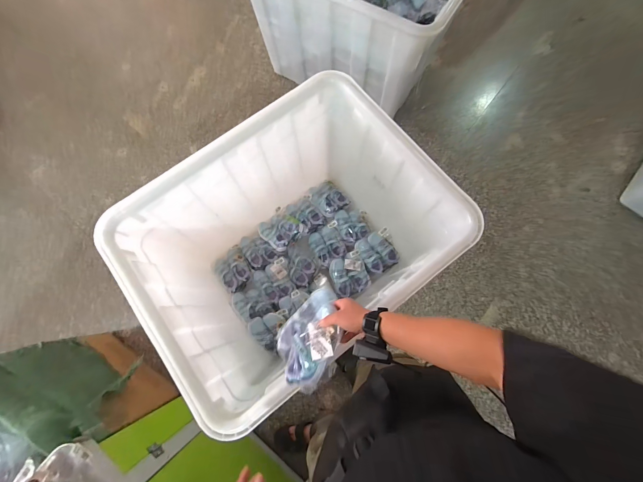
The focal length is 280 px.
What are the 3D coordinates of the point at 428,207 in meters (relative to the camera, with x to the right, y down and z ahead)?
(0.370, -0.117, 0.960)

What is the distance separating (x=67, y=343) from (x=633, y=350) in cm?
266.3

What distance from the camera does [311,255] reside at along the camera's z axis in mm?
1385

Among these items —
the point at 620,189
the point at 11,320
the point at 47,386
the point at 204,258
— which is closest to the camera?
the point at 47,386

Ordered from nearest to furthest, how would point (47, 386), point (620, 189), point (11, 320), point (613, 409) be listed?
1. point (613, 409)
2. point (47, 386)
3. point (11, 320)
4. point (620, 189)

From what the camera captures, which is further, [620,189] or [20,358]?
[620,189]

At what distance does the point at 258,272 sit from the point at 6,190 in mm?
1573

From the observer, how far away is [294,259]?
54.47 inches

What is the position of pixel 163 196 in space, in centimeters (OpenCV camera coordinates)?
(-51.1, -14.3, 89.6)

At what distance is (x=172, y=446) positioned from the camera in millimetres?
838

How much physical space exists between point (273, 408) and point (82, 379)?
0.807 meters

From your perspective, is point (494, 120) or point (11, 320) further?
point (494, 120)

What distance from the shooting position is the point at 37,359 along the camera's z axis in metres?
0.926

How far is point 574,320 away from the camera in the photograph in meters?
1.422

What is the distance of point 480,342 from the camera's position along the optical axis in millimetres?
397

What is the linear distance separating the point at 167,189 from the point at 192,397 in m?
0.612

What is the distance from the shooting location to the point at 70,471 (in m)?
0.621

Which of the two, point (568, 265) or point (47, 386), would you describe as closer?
point (47, 386)

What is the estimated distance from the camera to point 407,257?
1.309 metres

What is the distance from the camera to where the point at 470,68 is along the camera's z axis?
1.869 m

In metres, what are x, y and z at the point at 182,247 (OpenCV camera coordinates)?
(-0.556, 0.026, 1.114)

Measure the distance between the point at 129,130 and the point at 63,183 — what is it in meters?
0.473

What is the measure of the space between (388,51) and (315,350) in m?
1.208
